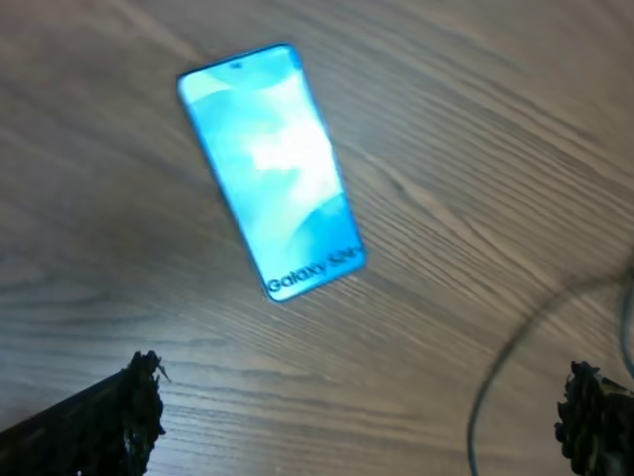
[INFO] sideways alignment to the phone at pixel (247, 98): left by 74 mm
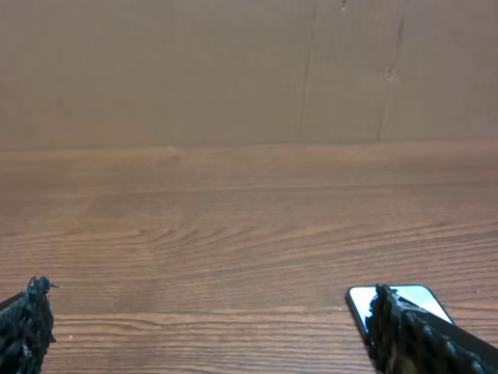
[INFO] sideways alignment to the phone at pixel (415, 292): right by 182 mm
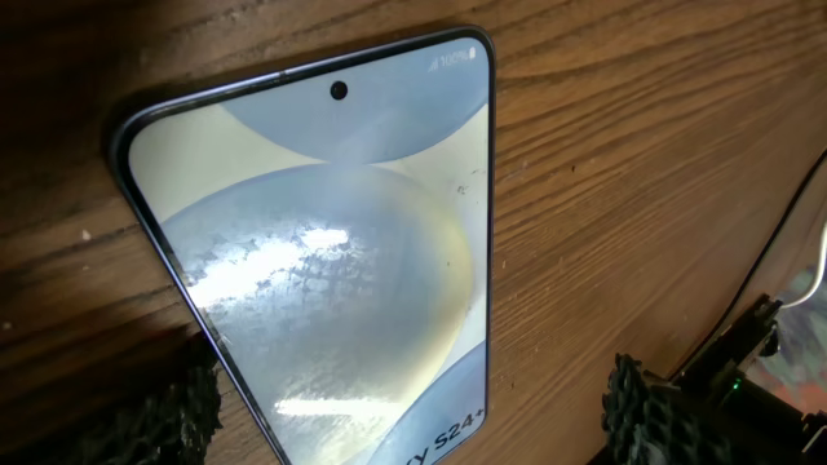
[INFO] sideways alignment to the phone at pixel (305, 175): left by 21 mm
